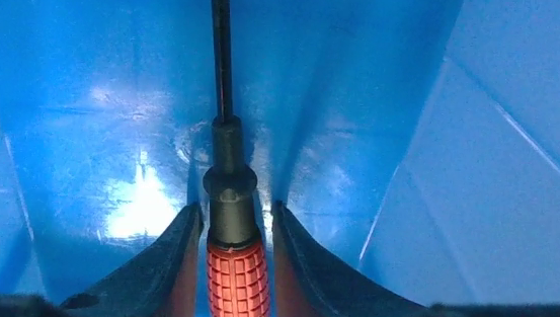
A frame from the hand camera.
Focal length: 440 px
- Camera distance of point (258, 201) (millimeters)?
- Roughly 154 millimeters from the viewpoint.
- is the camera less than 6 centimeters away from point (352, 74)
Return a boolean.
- false
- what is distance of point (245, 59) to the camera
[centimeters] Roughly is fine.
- About 13 centimeters from the camera.
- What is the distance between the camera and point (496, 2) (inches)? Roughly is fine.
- 5 inches or so.
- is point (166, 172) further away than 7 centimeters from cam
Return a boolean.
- true
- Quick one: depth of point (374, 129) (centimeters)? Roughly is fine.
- Roughly 14 centimeters from the viewpoint.
